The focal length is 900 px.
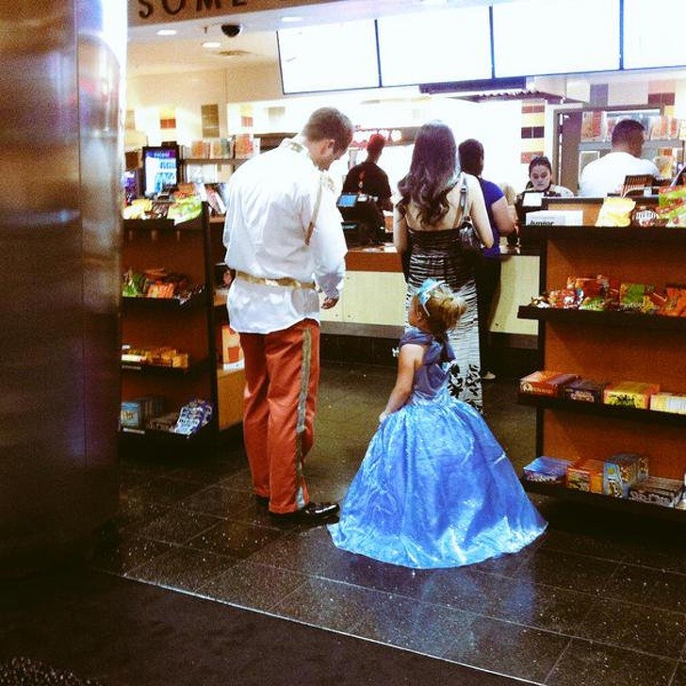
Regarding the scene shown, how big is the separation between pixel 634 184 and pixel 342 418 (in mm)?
2647

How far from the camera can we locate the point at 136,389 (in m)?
5.68

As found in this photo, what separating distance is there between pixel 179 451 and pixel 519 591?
8.12 ft

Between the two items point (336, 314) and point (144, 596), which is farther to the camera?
point (336, 314)

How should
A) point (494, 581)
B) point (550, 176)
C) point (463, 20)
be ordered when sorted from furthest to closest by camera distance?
point (550, 176), point (463, 20), point (494, 581)

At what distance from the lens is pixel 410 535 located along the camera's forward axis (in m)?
3.84

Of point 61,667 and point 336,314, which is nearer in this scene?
point 61,667

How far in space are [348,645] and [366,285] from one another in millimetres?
4636

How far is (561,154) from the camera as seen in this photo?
1062 centimetres

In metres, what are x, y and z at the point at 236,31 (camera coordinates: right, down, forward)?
(-0.68, -1.99, 5.72)

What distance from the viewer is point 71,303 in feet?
11.3

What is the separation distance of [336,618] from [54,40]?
233 centimetres

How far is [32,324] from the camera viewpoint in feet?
10.9

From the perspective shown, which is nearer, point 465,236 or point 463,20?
point 465,236

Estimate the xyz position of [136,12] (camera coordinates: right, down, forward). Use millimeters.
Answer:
(-1330, -2124, 5762)

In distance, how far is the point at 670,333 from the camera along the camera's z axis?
391cm

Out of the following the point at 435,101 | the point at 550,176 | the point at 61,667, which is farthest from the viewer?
the point at 435,101

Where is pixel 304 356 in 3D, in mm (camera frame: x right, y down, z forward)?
(-178, 64, 4184)

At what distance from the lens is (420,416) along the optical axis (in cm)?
391

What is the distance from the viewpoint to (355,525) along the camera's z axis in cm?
402

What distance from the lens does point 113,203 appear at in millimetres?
3605

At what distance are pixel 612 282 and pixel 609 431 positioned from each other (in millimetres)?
720

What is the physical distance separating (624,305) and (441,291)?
0.78 m
